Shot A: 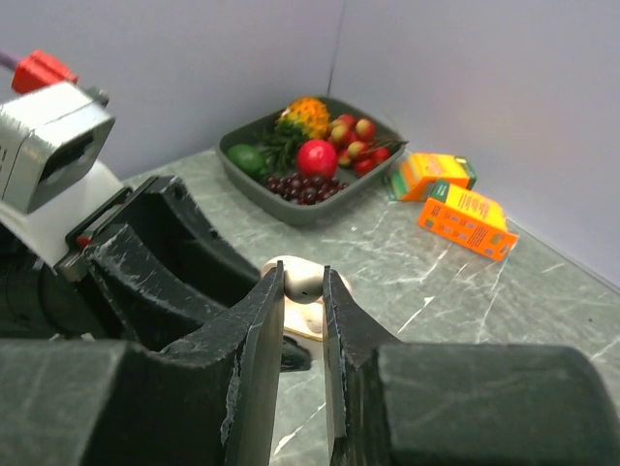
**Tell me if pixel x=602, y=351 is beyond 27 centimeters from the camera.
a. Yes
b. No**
a

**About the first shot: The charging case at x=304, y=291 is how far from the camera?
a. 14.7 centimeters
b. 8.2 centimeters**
a

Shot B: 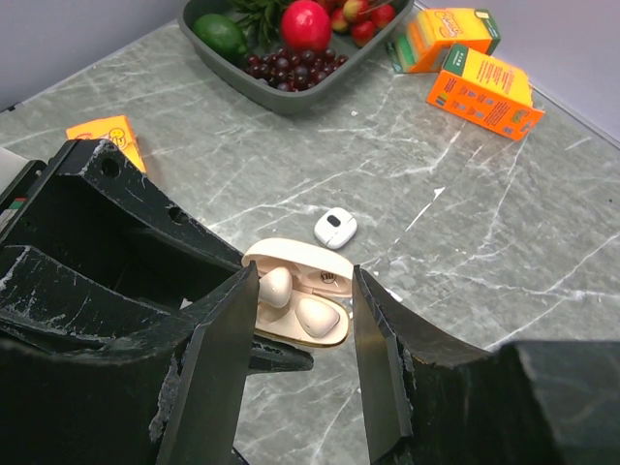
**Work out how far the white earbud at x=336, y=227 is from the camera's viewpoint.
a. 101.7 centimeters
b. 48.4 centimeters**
b

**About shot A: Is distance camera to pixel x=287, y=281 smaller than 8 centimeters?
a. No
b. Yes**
a

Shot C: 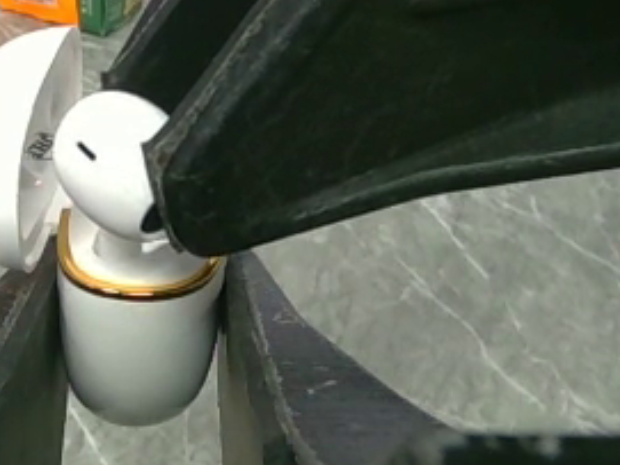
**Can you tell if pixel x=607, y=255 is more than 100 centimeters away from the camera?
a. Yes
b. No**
b

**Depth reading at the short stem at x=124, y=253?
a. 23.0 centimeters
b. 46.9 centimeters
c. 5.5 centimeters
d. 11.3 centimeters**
d

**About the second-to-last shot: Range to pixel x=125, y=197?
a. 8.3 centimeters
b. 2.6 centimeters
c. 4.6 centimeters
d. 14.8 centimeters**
d

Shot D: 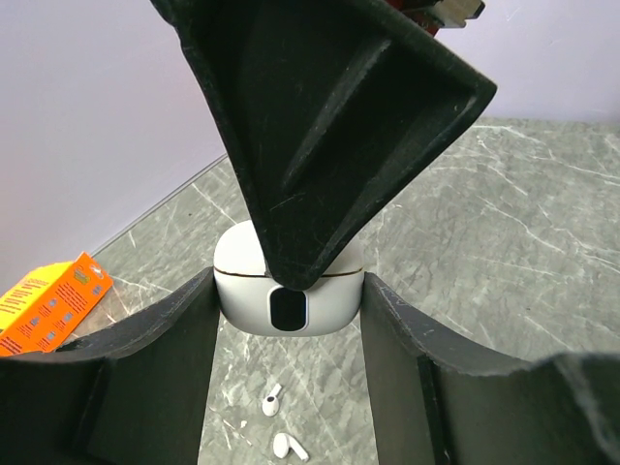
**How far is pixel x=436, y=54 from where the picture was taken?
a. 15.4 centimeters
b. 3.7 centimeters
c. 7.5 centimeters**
c

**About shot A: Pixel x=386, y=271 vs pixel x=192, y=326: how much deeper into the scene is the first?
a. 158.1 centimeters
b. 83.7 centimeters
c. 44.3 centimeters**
c

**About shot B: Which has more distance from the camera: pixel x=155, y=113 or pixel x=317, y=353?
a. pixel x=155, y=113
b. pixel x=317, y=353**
a

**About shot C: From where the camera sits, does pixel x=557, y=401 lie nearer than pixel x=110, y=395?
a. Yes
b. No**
b

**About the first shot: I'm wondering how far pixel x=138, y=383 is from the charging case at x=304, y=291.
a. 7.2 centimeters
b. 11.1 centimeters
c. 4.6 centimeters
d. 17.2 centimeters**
b

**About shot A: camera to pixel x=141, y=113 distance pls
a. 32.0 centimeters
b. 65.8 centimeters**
b

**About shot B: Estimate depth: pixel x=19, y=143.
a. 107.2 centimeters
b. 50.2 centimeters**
b

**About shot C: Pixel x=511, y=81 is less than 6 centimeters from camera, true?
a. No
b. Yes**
a

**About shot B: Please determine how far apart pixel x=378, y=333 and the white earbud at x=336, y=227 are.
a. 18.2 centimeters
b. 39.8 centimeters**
b

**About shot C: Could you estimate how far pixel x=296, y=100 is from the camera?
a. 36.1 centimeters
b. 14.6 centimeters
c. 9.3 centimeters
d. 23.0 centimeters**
c

